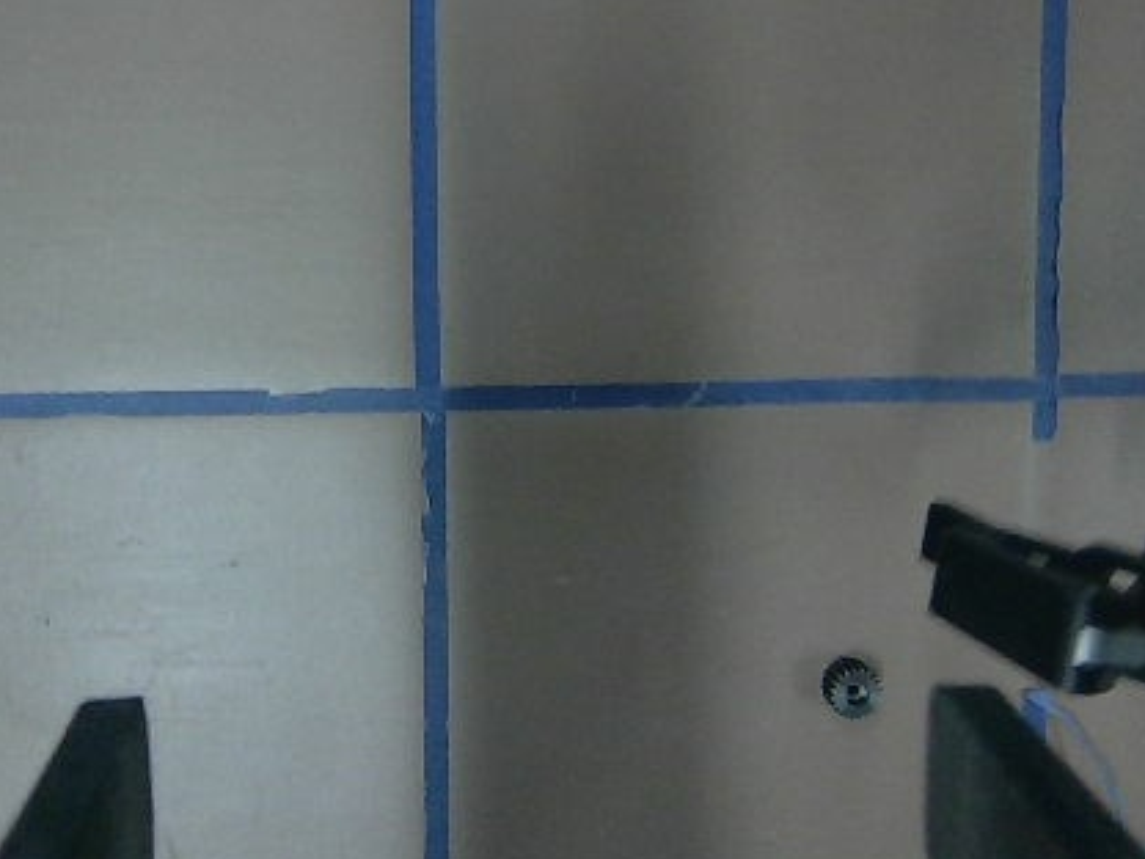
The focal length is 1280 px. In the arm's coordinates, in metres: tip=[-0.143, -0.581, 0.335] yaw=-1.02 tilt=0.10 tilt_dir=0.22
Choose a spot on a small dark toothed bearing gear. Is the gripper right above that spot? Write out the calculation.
Small dark toothed bearing gear: pixel (849, 684)
Spot straight below the gripper: (442, 396)
Offset right in the picture ≈ 0.160 m
Offset up in the picture ≈ -0.117 m
Picture right, in the arm's axes = (cos(yaw), sin(yaw)) = (cos(-1.02), sin(-1.02)) = (0.523, -0.852)
Picture up, in the arm's axes = (-sin(yaw), cos(yaw)) = (0.852, 0.523)
Move = offset right × picture right + offset up × picture up = 0.160 × (0.523, -0.852) + (-0.117) × (0.852, 0.523) = (-0.016, -0.198) m
Target = tip + move = (-0.143, -0.581) + (-0.016, -0.198) = (-0.159, -0.779) m
Length of the move = √((-0.016)² + (-0.198)²) = 0.199 m
Lined up (within 0.02 m)? 0.199 ≥ 0.02, so no
